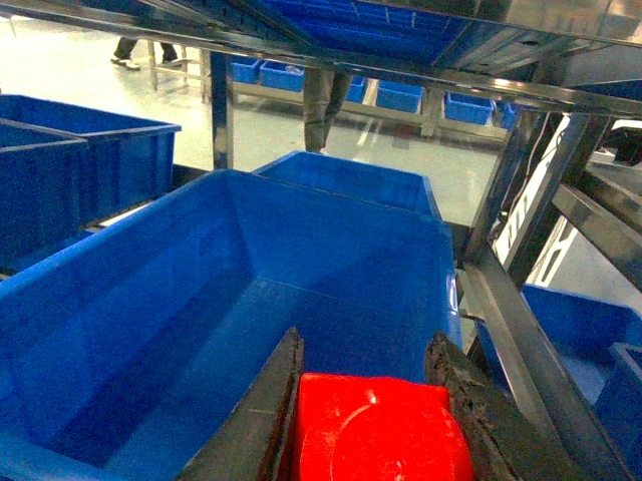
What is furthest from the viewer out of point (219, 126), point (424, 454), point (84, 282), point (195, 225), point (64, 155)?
point (219, 126)

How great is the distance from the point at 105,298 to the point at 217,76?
691 mm

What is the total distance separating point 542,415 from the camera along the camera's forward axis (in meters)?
0.50

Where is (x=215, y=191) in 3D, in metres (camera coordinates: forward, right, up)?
(0.552, -0.153, 0.080)

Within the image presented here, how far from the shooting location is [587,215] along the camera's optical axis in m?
0.70

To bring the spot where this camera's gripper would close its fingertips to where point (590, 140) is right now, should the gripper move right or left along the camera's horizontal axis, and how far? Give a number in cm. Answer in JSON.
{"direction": "right", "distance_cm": 49.3}

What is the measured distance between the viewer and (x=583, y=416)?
438 mm

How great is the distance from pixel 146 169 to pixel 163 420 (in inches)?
28.06

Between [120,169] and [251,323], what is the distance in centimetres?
52.7

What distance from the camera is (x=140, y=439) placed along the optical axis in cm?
37.4

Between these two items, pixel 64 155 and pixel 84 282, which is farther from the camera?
pixel 64 155

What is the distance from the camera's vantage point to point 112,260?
1.230ft

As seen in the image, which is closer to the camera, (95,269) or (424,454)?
(424,454)

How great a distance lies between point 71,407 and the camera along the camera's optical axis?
369 mm

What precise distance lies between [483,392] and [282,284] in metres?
0.56

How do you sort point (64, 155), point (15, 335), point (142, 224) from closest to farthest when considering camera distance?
point (15, 335), point (142, 224), point (64, 155)

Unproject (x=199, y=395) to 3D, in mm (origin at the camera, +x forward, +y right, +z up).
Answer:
(428, -136, -156)

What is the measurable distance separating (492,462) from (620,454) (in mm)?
449

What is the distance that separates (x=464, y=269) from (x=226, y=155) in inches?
25.14

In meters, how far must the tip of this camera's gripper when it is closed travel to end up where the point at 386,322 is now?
0.49

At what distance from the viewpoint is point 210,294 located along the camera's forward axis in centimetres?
57.9

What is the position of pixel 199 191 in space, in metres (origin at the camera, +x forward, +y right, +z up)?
(0.509, -0.162, 0.074)

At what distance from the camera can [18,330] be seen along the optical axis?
0.957ft

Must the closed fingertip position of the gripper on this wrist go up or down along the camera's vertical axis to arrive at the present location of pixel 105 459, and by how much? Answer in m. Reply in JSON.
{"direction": "down", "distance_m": 0.162}

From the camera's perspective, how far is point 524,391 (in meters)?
0.55

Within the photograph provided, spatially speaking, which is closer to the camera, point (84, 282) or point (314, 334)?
point (84, 282)

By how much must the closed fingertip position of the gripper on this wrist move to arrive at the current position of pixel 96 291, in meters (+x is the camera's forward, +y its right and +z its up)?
(0.261, -0.217, -0.014)
